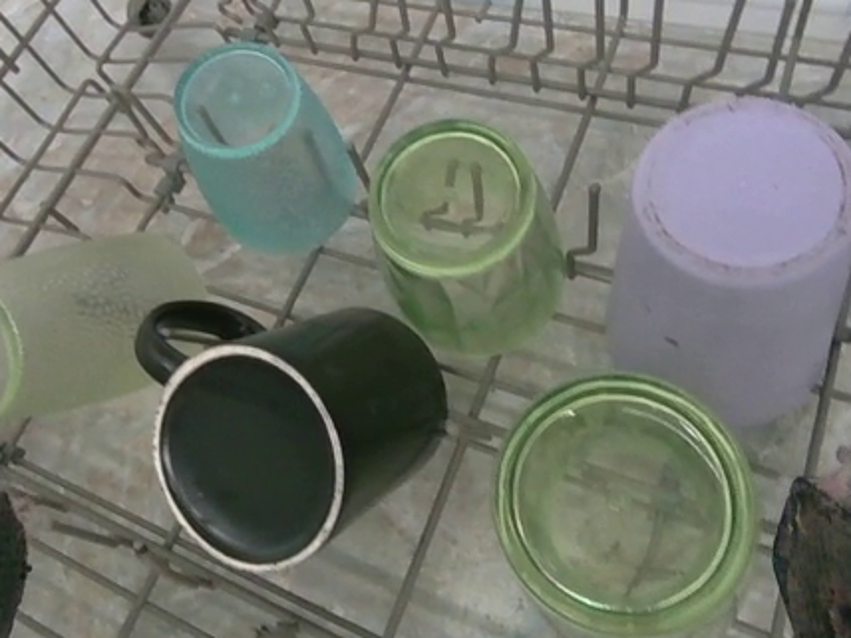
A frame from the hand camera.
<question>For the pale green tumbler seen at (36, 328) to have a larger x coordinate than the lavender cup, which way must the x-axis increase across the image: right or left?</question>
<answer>left</answer>
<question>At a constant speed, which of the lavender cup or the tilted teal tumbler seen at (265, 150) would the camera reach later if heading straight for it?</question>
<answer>the tilted teal tumbler</answer>
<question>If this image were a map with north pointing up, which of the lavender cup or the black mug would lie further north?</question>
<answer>the lavender cup</answer>
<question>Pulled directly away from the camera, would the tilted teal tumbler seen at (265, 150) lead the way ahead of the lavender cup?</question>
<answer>yes</answer>
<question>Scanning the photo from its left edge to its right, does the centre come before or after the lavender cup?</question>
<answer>before</answer>
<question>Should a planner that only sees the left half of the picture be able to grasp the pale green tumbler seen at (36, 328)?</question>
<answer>yes</answer>
